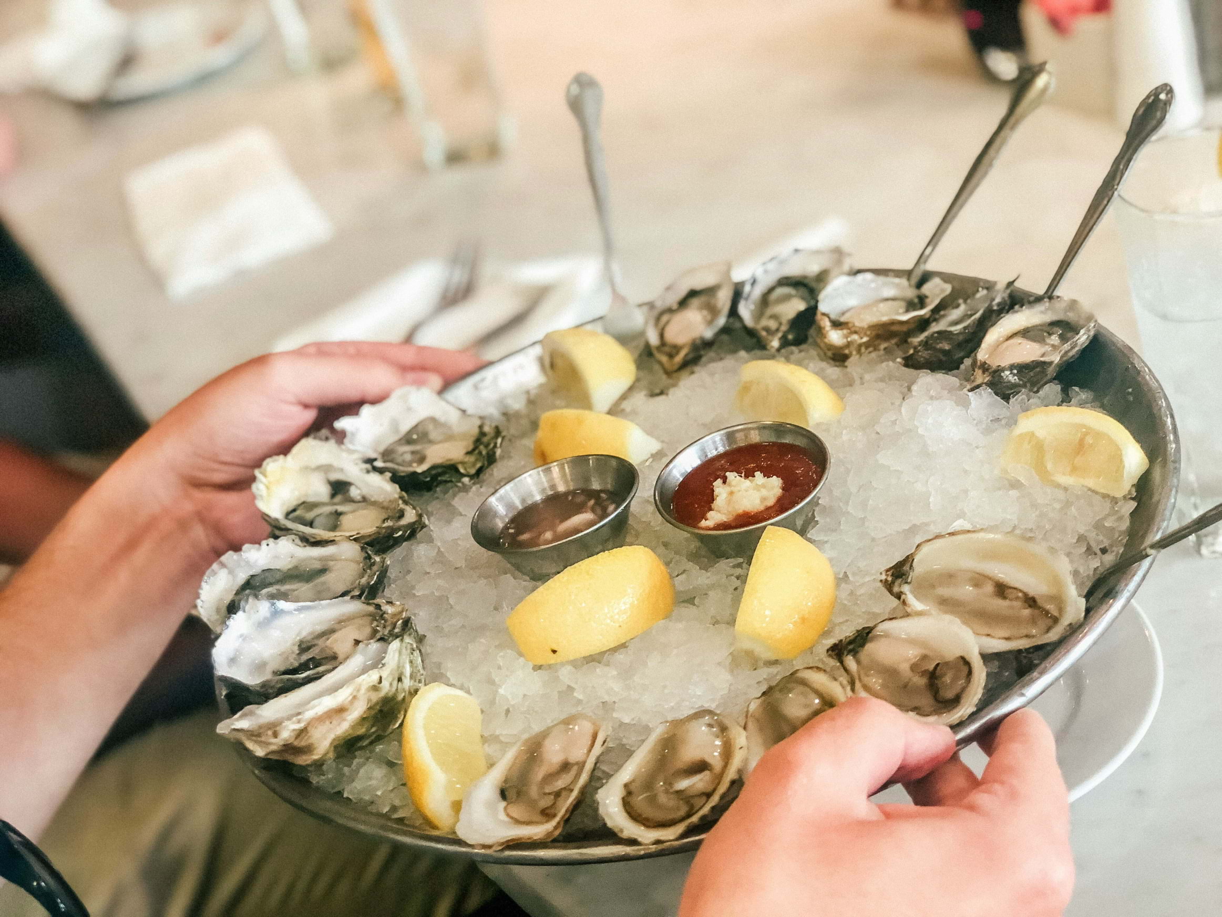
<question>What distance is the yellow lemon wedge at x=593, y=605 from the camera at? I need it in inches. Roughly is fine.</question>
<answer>Approximately 20 in.</answer>
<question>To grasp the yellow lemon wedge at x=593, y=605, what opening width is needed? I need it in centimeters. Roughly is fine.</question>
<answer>Approximately 3 cm.</answer>
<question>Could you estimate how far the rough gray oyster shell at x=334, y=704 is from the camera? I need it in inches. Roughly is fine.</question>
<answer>Approximately 20 in.</answer>
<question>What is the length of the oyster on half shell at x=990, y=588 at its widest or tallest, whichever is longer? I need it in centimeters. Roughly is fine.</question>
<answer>Approximately 7 cm.</answer>
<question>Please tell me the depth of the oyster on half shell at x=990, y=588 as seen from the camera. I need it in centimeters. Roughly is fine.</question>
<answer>Approximately 50 cm.</answer>
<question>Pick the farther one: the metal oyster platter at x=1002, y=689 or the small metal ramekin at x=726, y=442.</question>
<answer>The small metal ramekin.</answer>
